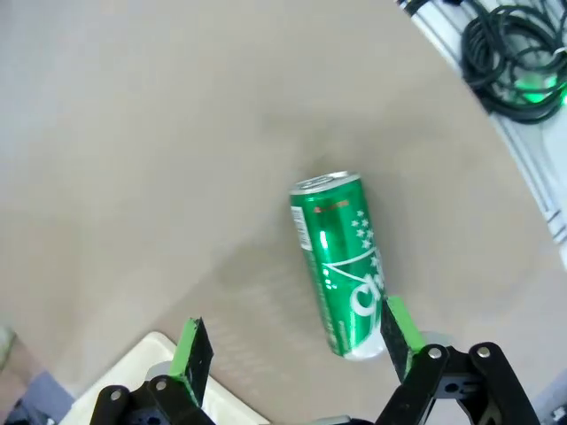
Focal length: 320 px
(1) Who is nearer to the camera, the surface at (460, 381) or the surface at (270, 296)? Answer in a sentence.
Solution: Looking at the surface at (460, 381) and the surface at (270, 296), the camera sits closer to the surface at (460, 381).
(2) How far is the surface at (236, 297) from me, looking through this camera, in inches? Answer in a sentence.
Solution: Seen from the camera, the surface at (236, 297) lies at a depth of 11.0 in.
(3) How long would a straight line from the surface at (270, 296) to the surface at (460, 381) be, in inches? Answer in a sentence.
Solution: Measured in 3D, the distance from the surface at (270, 296) to the surface at (460, 381) is 8.0 in.
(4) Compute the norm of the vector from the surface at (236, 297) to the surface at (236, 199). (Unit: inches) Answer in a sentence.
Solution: Measured in 3D, the distance from the surface at (236, 297) to the surface at (236, 199) is 3.5 in.
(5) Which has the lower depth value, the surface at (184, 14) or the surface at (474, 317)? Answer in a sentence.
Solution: Between the surface at (184, 14) and the surface at (474, 317), the one more in the foreground is the surface at (184, 14).
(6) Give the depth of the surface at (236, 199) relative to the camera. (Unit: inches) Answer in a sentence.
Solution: The surface at (236, 199) has a depth from the camera of 10.0 in.
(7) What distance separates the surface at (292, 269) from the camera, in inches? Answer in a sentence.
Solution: The camera sees the surface at (292, 269) at a depth of 10.5 in.
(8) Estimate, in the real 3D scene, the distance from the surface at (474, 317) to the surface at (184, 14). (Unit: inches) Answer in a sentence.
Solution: The segment joining the surface at (474, 317) and the surface at (184, 14) has a length of 14.8 in.
